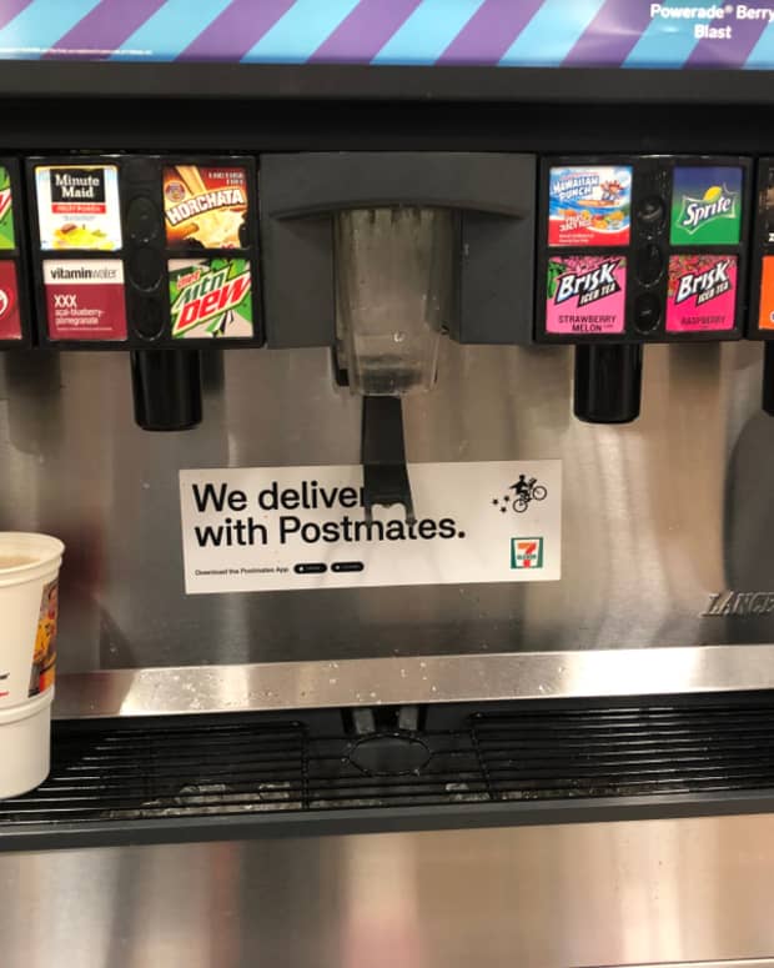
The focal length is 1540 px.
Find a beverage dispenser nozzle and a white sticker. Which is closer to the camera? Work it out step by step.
Beverage dispenser nozzle: pixel (608, 382), depth ≈ 102.1 cm
White sticker: pixel (378, 551), depth ≈ 112.5 cm
Compare the depths: 102.1 < 112.5
Closer: beverage dispenser nozzle
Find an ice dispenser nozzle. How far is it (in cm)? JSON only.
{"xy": [396, 272], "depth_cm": 95.1}
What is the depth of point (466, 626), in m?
1.142
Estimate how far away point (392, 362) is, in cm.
97.7
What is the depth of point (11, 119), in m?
0.901
